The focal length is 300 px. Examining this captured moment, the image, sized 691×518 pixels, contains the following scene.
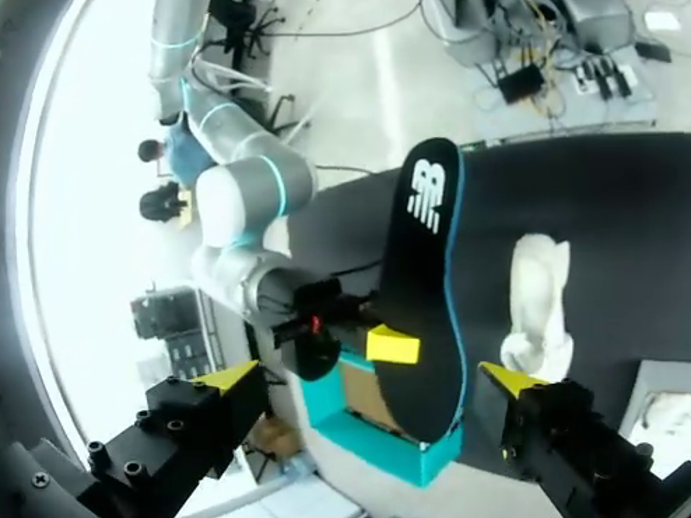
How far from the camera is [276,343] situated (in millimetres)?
235

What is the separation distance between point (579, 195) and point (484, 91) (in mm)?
928

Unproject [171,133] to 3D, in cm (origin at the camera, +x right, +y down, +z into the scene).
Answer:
(-128.6, -89.4, 174.0)

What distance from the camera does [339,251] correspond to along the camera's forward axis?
0.797 meters

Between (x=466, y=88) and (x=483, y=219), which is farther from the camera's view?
(x=466, y=88)

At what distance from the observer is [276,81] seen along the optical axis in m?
2.389

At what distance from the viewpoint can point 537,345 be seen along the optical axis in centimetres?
33.9

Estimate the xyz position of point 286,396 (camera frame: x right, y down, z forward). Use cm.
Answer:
(-68.4, 152.0, 298.6)

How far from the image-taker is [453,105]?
1.218m

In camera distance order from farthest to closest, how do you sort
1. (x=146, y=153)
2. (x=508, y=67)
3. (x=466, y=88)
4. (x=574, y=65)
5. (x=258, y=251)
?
(x=146, y=153) → (x=466, y=88) → (x=508, y=67) → (x=574, y=65) → (x=258, y=251)

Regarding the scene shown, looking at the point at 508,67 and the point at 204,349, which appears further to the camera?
the point at 204,349

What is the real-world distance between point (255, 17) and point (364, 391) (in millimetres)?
3505

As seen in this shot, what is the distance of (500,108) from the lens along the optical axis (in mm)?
983

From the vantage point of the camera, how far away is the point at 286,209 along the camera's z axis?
0.397m

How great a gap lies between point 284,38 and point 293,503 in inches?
187.59

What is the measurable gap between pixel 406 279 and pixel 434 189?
7.2 centimetres

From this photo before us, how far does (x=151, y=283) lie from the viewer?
8.036 ft

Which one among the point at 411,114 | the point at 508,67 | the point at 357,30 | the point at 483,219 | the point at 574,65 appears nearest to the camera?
the point at 483,219

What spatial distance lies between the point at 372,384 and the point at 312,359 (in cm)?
52.4

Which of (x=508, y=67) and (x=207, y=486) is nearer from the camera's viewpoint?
(x=508, y=67)

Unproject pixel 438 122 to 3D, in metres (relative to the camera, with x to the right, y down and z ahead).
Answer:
(0.449, -0.679, 1.300)

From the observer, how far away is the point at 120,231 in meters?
2.239

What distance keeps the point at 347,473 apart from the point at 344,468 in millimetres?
77
